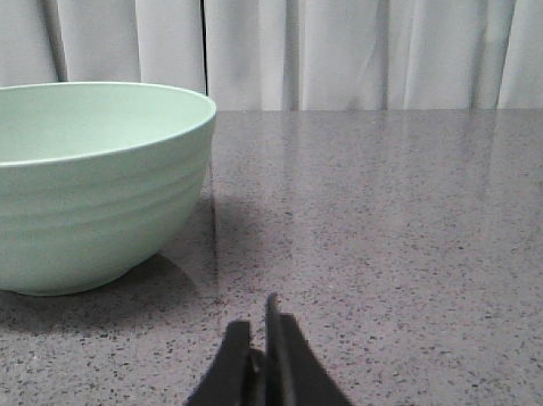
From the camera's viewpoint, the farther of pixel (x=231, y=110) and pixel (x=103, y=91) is pixel (x=231, y=110).
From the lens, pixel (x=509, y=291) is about 319 mm away.
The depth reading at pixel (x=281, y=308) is 301 mm.
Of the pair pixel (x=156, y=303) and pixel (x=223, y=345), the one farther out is pixel (x=156, y=303).
